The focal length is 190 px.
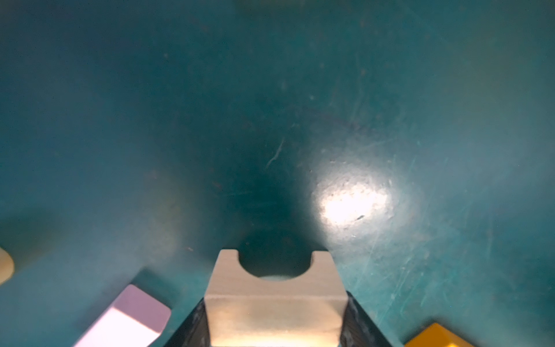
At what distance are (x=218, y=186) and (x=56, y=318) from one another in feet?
0.444

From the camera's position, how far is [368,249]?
0.339 feet

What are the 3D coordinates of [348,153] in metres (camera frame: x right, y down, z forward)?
(0.033, -0.015, 0.085)

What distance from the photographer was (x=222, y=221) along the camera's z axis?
9.7cm

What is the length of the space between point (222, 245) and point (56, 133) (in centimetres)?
8.2

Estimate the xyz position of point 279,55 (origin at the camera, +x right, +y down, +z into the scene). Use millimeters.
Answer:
(2, -47, 72)

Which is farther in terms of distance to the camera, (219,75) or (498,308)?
(498,308)

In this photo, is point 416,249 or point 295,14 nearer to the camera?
point 295,14

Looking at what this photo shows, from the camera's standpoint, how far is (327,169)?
3.45 inches

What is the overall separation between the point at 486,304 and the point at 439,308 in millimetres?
29

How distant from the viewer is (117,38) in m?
0.069

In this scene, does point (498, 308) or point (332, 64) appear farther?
point (498, 308)

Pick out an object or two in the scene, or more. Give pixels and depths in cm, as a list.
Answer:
- tan notched wooden block [275, 312]: 7.5 cm
- dark green table mat [390, 120]: 8.0 cm

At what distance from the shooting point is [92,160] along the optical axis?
0.085 metres

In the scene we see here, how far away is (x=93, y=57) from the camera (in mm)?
71

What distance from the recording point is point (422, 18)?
0.068 metres

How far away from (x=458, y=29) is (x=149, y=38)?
110 mm

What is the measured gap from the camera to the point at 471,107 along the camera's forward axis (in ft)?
0.258
